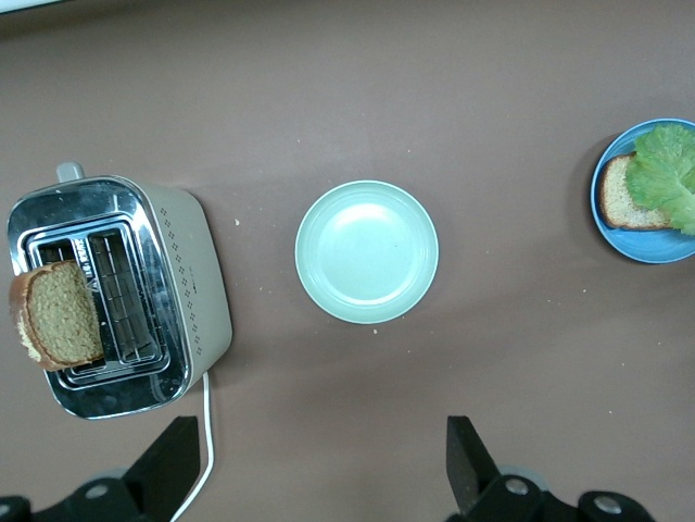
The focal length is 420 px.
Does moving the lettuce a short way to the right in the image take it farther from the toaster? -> yes
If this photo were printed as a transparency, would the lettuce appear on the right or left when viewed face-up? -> right
